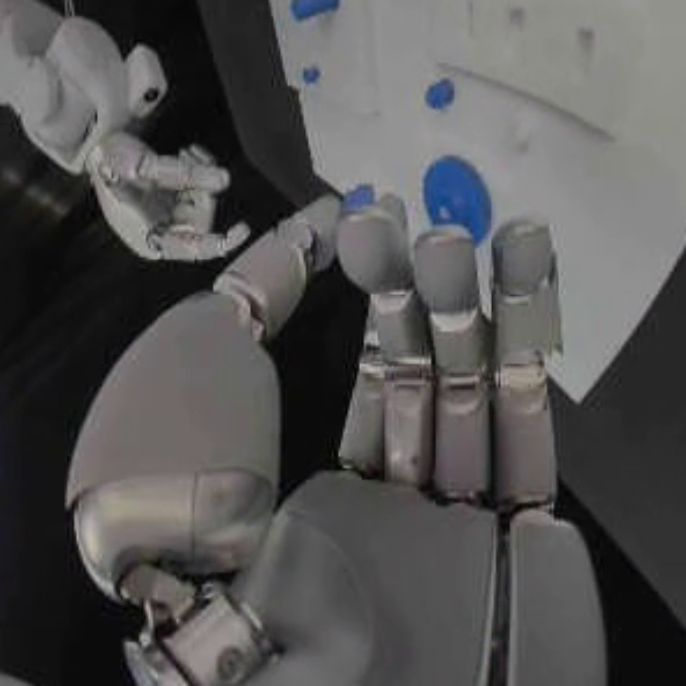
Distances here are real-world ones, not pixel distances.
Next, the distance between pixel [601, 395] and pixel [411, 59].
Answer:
23.3 cm.
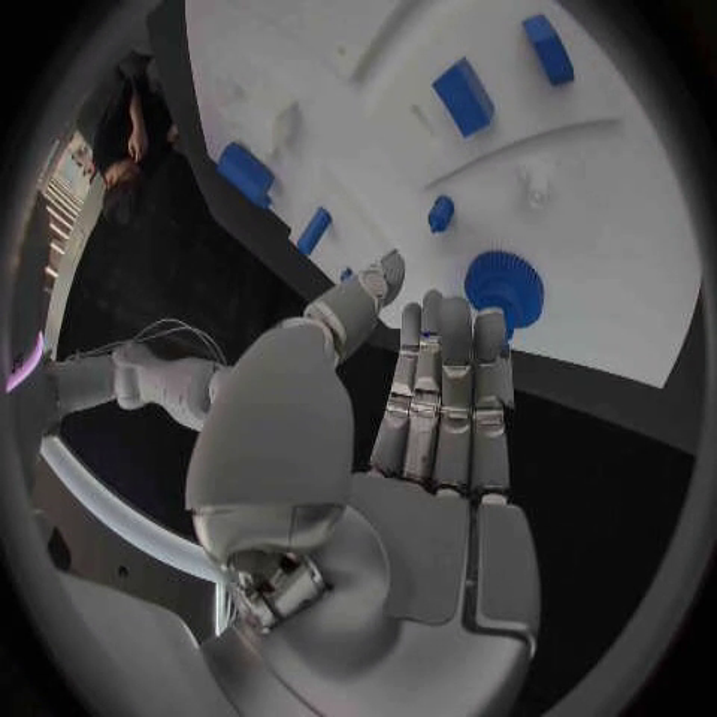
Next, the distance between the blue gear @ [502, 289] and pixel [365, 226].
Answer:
12.4 cm.
